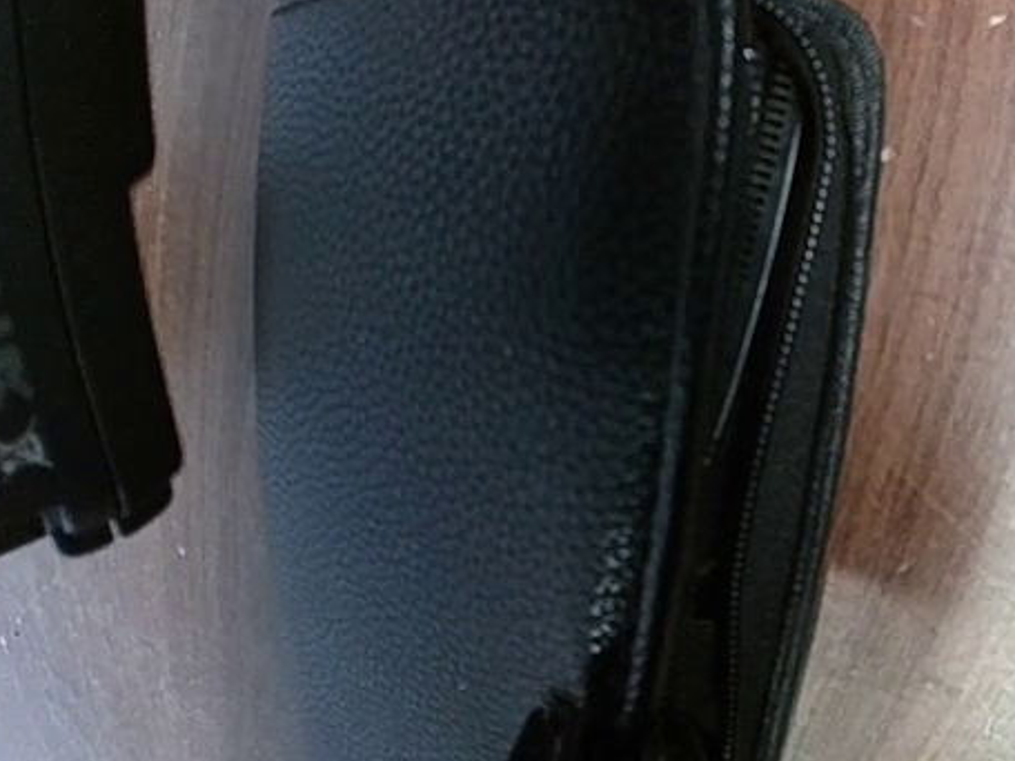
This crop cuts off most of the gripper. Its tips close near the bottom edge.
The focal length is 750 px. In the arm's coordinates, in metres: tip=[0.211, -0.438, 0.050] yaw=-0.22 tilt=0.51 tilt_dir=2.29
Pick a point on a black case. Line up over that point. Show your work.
Black case: pixel (566, 194)
Spot straight below the gripper: (697, 622)
Offset right in the image ≈ -0.007 m
Offset up in the image ≈ 0.072 m
Image right, in the arm's axes = (cos(yaw), sin(yaw)) = (cos(-0.22), sin(-0.22)) = (0.976, -0.218)
Image up, in the arm's axes = (-sin(yaw), cos(yaw)) = (0.218, 0.976)
Move = offset right × image right + offset up × image up = -0.007 × (0.976, -0.218) + 0.072 × (0.218, 0.976) = (0.009, 0.072) m
Target = tip + move = (0.211, -0.438) + (0.009, 0.072) = (0.220, -0.366) m
Length of the move = √(0.009² + 0.072²) = 0.073 m
Lined up to begin with (within 0.02 m)? 0.073 ≥ 0.02, so no
